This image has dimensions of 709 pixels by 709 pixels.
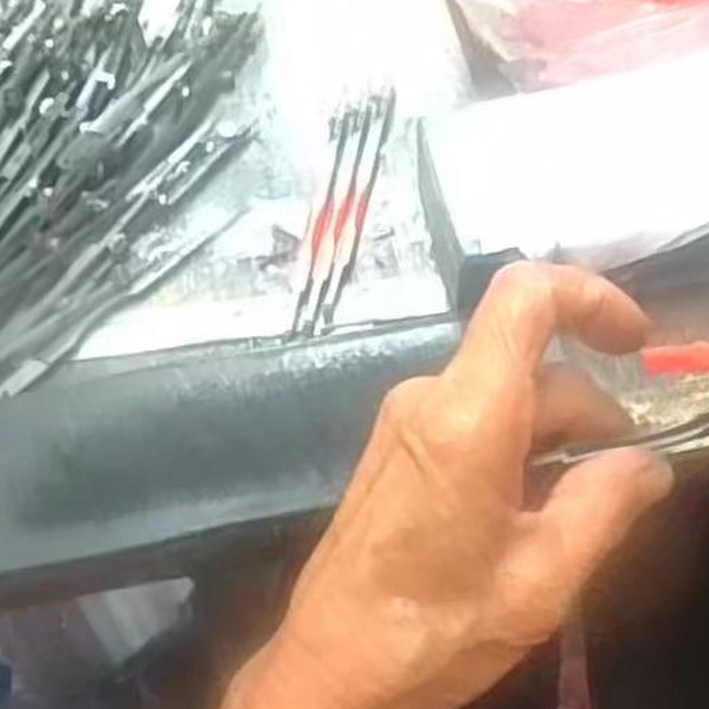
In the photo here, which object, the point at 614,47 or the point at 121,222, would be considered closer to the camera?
the point at 614,47

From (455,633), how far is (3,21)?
29.1 centimetres

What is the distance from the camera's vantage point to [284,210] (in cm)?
36.8

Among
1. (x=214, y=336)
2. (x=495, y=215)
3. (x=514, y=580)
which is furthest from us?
(x=214, y=336)

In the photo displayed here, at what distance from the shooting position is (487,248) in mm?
306

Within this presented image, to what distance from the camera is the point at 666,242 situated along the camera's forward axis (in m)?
0.311

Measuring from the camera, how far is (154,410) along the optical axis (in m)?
0.324

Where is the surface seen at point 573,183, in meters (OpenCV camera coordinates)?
(0.072, -0.056, 0.318)

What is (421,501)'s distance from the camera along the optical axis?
0.209 m

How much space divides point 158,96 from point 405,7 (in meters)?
0.110

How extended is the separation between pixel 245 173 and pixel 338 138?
0.038 m

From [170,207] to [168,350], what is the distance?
0.184 ft

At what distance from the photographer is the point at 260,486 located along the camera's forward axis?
31.5cm

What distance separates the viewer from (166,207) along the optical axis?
0.364m

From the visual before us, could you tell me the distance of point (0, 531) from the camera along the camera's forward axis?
0.315 m

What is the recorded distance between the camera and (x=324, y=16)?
1.326 ft

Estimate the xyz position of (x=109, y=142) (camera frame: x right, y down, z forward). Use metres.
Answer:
(-0.092, -0.079, 0.366)

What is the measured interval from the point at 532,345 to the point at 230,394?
0.443ft

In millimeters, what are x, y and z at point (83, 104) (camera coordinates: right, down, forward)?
(-101, -94, 367)

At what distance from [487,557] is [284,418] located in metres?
0.124

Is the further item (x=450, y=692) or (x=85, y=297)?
(x=85, y=297)

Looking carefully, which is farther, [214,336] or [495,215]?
[214,336]

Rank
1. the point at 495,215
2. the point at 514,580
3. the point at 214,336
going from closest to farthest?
the point at 514,580
the point at 495,215
the point at 214,336
